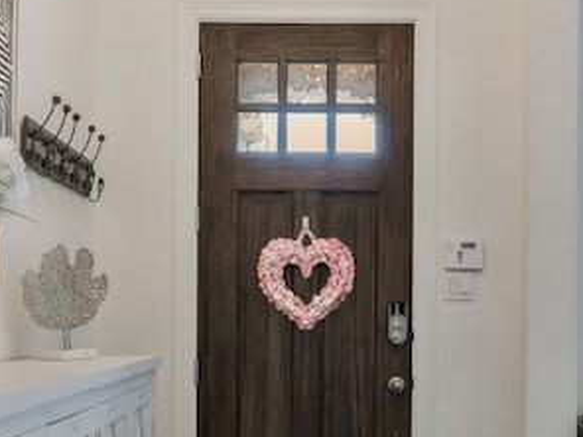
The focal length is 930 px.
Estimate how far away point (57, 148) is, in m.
3.18
